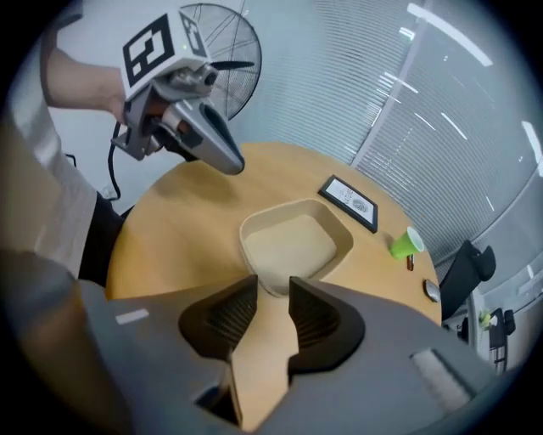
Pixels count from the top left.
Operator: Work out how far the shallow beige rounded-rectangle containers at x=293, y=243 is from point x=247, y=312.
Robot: about 15.3 cm
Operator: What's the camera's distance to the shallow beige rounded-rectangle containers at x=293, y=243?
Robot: about 22.7 cm
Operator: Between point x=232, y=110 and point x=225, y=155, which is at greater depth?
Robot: point x=232, y=110
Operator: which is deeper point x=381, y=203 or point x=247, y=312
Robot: point x=381, y=203
